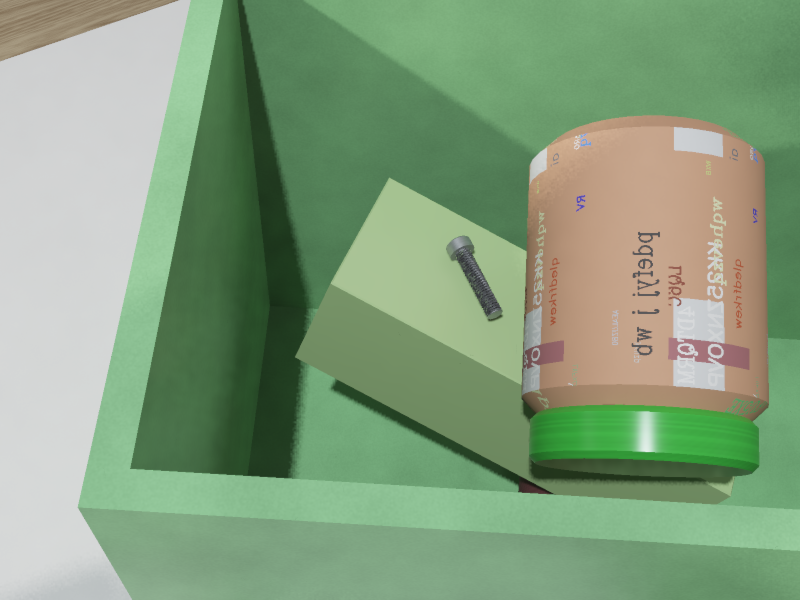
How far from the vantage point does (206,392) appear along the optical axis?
1.110ft

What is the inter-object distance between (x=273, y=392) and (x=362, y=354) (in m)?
0.129

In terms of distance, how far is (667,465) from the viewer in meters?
0.295

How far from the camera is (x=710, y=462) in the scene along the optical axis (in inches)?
11.12

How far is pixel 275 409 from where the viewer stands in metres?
0.486

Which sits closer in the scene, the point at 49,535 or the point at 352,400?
the point at 49,535

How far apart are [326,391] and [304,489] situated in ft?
0.841

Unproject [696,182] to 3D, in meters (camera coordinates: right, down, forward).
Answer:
(0.085, -0.034, 0.294)

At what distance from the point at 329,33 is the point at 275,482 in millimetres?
184

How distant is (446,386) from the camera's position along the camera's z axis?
36.9 cm

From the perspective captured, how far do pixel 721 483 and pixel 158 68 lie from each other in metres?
0.408

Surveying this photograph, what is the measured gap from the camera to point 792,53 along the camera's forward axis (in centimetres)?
35.9

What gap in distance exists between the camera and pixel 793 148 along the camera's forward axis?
40.1cm

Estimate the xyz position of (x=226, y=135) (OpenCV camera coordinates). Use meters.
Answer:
(-0.058, -0.055, 0.345)

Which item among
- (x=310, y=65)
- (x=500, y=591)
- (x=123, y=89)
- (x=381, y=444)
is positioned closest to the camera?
(x=500, y=591)

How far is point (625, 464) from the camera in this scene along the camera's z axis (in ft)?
0.988

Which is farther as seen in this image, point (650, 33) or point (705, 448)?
point (650, 33)
